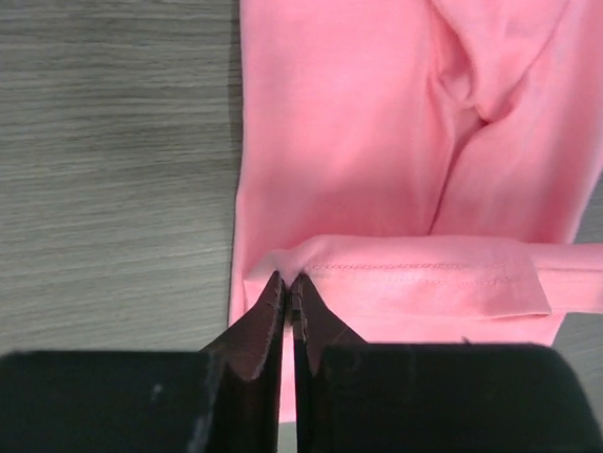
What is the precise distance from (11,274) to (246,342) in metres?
0.155

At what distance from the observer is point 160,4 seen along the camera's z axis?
0.507ft

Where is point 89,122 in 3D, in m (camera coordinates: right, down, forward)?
(-0.085, -0.042, 0.165)

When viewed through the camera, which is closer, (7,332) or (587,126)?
(7,332)

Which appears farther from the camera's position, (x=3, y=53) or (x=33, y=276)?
(x=33, y=276)

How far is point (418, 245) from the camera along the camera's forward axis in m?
0.167

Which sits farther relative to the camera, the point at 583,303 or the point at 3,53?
the point at 583,303

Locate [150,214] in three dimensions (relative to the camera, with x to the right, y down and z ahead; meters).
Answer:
(-0.069, -0.005, 0.188)

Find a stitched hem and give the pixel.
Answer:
[415, 273]

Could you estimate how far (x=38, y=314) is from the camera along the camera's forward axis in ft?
0.634

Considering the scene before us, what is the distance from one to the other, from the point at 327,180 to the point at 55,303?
14.2cm

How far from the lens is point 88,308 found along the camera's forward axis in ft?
0.653

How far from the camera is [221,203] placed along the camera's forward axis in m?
0.194

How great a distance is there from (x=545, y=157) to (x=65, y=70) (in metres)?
0.235

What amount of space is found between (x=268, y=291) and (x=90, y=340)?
0.135 m

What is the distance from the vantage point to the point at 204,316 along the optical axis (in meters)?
0.218

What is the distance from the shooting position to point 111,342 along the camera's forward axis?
21.0 cm

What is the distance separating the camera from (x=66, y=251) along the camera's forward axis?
0.606 ft
